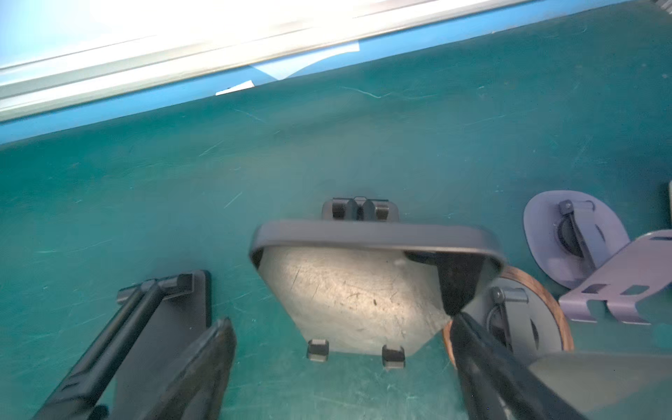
The black stand at pixel <160, 320> is, relative to the gripper in this image, on the left.
The black stand at pixel <160, 320>, compared to the purple stand at pixel <581, 247>, appears on the left side in the image.
As seen in the photo, from the wood-rimmed round stand at pixel <527, 328> the gripper is off to the left.
The way the purple stand at pixel <581, 247> must go, vertically in the frame, to land at the wood-rimmed round stand at pixel <527, 328> is down.
The black stand at pixel <160, 320> is the target; the vertical direction the purple stand at pixel <581, 247> needs to travel in the image is down.
